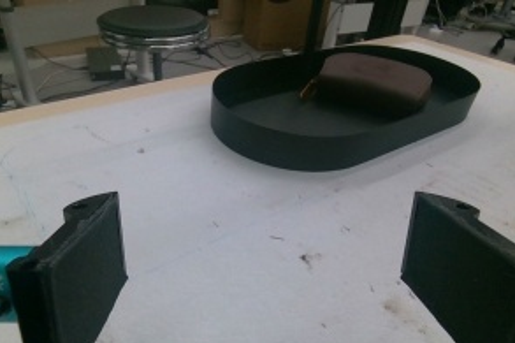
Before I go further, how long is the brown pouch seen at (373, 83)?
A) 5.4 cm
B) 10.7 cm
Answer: B
